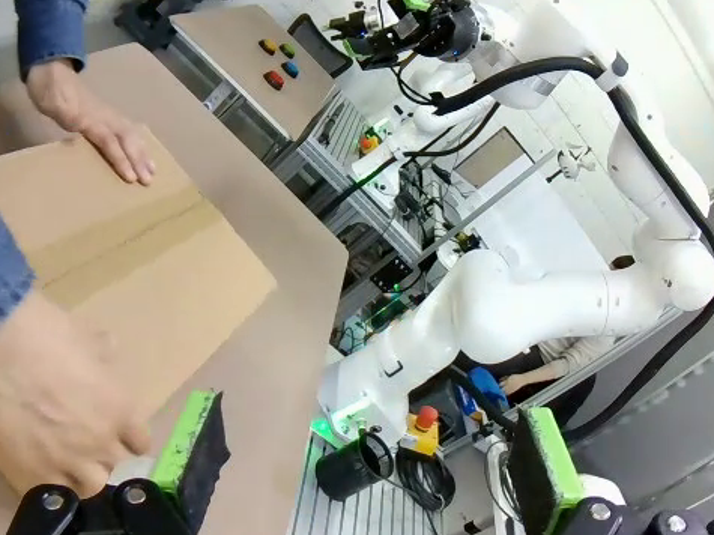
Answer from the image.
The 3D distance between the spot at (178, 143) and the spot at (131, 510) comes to 0.98m.
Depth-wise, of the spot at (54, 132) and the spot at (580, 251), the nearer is the spot at (54, 132).
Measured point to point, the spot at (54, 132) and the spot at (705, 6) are 3.69m apart.
